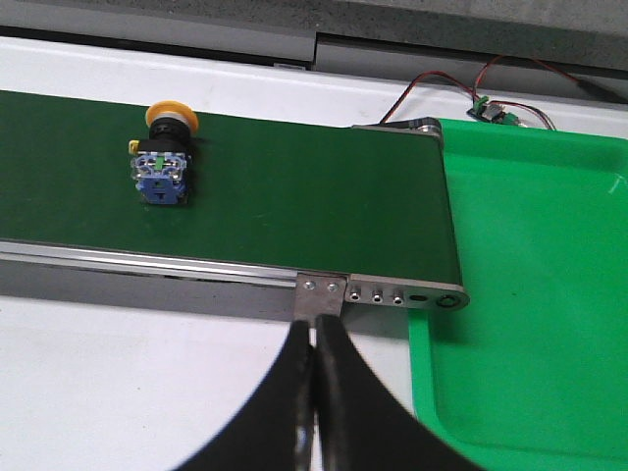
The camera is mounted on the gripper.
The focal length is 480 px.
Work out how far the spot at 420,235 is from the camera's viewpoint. 33.7 cm
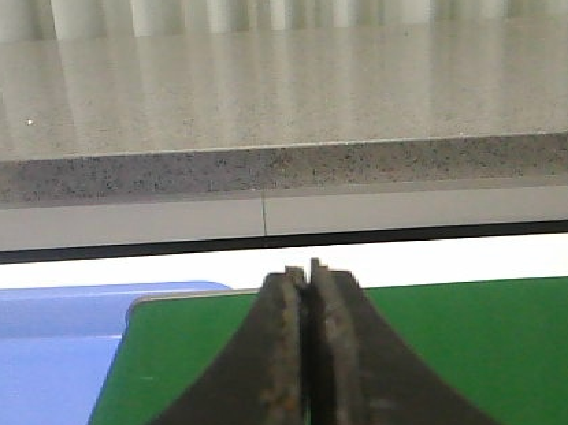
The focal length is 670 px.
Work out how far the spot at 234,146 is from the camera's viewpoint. 56.1 cm
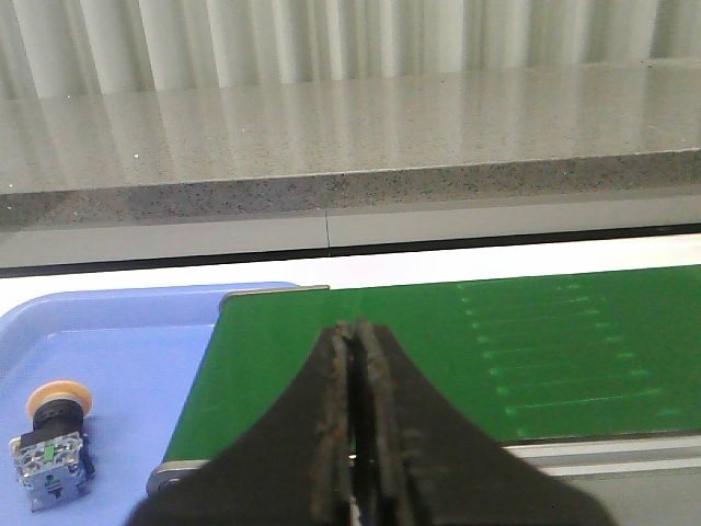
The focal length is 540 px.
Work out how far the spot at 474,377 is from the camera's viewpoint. 29.3 cm
